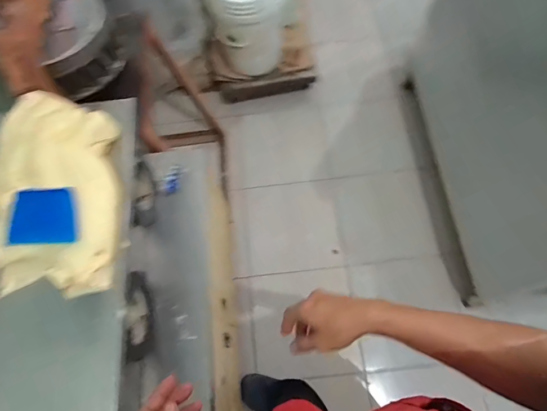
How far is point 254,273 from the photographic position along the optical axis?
4.801 feet

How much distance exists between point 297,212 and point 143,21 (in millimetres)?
836

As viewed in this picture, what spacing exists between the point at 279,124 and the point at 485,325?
1.514 m

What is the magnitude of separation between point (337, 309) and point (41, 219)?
0.526 metres

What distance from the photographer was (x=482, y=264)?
4.247ft

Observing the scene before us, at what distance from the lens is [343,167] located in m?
1.864

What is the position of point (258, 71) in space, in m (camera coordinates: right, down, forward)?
(-0.067, -0.627, 1.725)

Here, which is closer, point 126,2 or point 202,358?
point 202,358

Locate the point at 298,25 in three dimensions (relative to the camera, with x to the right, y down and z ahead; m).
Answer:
(0.113, -0.795, 1.625)

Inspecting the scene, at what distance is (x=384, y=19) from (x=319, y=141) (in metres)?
0.884

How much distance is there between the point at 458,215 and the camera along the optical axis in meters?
1.343

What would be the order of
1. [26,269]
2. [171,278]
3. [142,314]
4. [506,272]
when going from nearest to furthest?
[26,269]
[142,314]
[171,278]
[506,272]

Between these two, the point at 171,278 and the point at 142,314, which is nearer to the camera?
the point at 142,314

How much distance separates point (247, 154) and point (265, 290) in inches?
26.86

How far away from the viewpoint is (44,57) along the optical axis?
81.9cm

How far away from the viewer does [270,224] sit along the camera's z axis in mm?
1476

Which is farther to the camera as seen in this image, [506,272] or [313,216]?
[313,216]

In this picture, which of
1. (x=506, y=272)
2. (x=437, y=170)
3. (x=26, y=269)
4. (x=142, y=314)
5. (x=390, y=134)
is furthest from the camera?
(x=390, y=134)

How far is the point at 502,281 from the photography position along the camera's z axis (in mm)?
1262

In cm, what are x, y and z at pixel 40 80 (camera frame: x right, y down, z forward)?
(-50.6, -27.0, 80.9)

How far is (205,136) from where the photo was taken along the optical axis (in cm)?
159.6

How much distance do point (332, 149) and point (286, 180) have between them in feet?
0.922

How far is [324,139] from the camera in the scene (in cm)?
184.6
